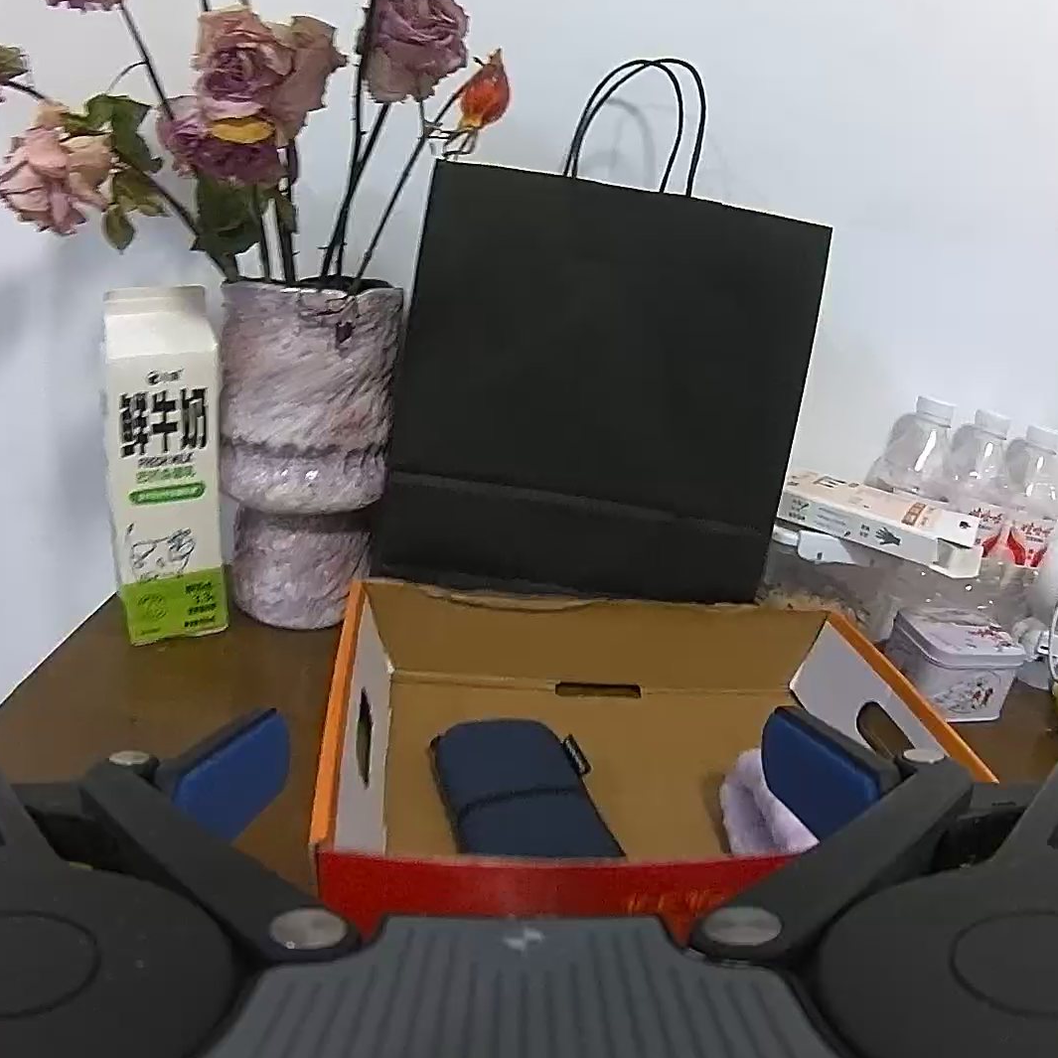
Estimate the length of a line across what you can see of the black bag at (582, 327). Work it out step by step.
Physical span ~ 24.7 cm
Endpoints: (413, 298), (807, 366)
Apparent span = sqrt((807 - 413)**2 + (366 - 298)**2) = 400 px
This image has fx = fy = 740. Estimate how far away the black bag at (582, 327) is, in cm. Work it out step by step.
Distance from the camera = focal length * physical span / apparent span = 740 * 24.7 / 400 = 45.7 cm
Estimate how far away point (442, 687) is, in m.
0.469
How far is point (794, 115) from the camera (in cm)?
47.9
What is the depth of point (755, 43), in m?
0.460
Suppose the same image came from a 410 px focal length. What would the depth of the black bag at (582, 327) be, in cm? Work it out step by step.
Distance from the camera = focal length * physical span / apparent span = 410 * 24.7 / 400 = 25.3 cm
